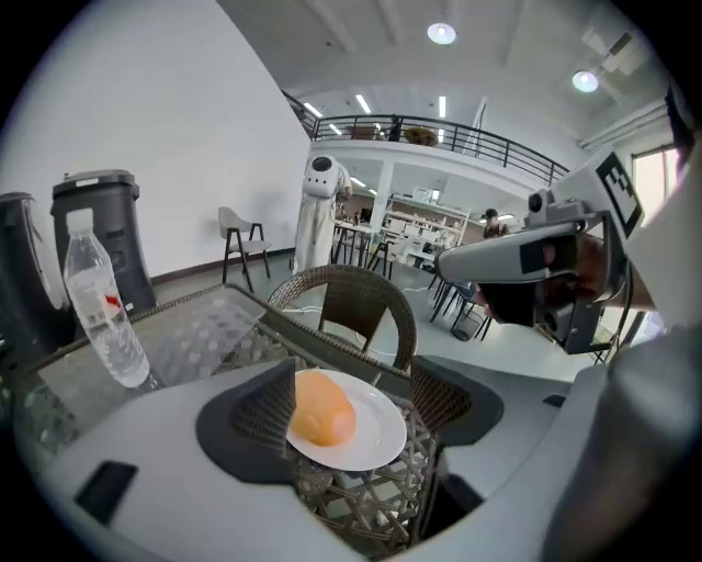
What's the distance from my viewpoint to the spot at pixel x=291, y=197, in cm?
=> Approximately 242.0 centimetres.
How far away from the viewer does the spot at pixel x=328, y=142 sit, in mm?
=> Maybe 3540 millimetres.
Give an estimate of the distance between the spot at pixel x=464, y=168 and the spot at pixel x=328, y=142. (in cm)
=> I'd say 330.8 centimetres.
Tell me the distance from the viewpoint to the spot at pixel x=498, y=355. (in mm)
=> Estimated at 1305 millimetres.
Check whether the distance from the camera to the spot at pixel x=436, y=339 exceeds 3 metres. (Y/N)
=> N.
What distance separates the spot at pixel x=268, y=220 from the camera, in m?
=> 2.195 metres or so.
